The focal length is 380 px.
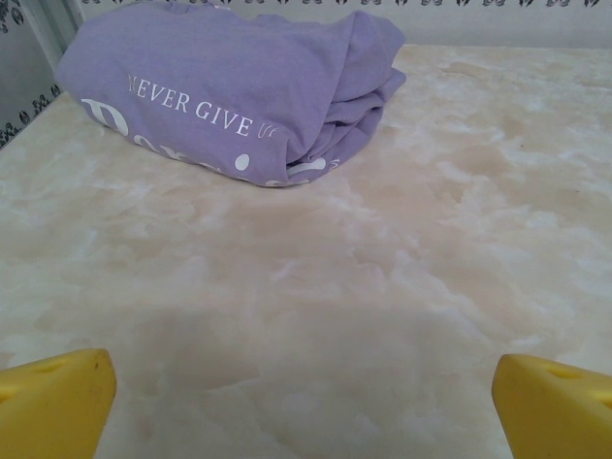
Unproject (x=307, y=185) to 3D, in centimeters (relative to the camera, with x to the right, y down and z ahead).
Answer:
(0.1, -2.8, 24.7)

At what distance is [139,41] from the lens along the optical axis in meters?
0.253

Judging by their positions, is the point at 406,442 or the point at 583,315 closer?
the point at 406,442

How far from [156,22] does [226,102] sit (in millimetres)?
92

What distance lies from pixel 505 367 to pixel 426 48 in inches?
15.02

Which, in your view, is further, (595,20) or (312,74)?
(595,20)

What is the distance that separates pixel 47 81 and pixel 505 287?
481 millimetres

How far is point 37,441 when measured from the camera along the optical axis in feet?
0.224

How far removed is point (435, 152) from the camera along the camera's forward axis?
26.9 cm

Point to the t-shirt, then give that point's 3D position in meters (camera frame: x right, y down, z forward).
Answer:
(239,87), at (-0.041, -0.086, 0.231)

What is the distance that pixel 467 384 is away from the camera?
0.518ft

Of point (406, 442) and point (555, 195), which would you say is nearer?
point (406, 442)

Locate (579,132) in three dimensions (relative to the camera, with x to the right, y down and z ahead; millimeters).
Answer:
(203, -72, 284)

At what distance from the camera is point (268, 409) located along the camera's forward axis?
15.2cm

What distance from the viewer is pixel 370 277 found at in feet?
0.644

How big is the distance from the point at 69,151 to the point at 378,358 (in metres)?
0.261

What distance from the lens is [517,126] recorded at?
0.954 ft

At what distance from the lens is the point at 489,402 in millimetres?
153
